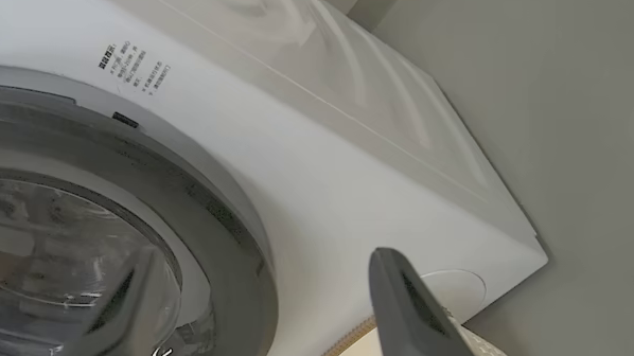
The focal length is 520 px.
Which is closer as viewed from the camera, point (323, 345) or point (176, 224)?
point (176, 224)

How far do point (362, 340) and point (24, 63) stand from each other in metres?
0.446

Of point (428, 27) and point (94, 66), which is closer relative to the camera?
point (94, 66)

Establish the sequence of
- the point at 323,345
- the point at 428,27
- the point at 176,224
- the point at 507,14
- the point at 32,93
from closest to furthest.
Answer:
1. the point at 32,93
2. the point at 176,224
3. the point at 323,345
4. the point at 507,14
5. the point at 428,27

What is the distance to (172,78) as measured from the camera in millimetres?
400

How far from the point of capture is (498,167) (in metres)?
0.749

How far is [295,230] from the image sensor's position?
1.670 ft

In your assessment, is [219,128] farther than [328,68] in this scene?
No

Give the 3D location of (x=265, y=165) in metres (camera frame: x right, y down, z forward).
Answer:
(-0.047, -0.010, 0.460)

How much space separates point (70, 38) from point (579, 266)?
0.546 meters

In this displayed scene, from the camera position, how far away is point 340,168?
0.474m

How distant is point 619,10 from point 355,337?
20.72 inches

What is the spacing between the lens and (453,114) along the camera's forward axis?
0.841 m

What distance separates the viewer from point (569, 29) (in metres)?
0.770

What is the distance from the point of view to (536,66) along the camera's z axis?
786 mm

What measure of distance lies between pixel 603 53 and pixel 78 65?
24.57 inches

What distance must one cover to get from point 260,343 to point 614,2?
0.620 m

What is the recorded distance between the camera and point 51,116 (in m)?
0.347

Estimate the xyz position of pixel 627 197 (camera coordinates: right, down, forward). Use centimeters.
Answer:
(32.0, 2.2, 58.2)

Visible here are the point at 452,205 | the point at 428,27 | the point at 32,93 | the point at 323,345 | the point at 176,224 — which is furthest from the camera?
the point at 428,27

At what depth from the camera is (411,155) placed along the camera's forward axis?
0.548 m

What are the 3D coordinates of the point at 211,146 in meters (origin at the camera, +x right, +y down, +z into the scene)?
(-0.091, -0.027, 0.440)

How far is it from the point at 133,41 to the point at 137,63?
16mm
